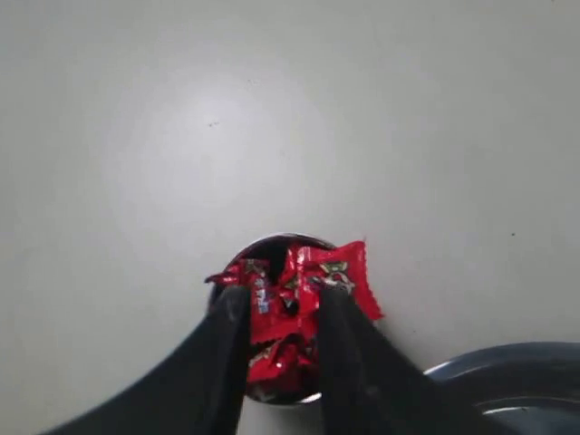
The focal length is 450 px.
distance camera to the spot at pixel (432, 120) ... 11.1 inches
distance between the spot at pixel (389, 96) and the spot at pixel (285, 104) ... 2.7 inches
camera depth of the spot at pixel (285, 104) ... 12.1 inches
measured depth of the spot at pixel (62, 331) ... 10.6 inches
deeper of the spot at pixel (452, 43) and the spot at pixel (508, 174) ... The spot at pixel (452, 43)
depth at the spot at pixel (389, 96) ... 11.6 inches
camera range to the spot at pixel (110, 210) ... 11.7 inches
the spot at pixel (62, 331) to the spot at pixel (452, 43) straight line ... 12.1 inches
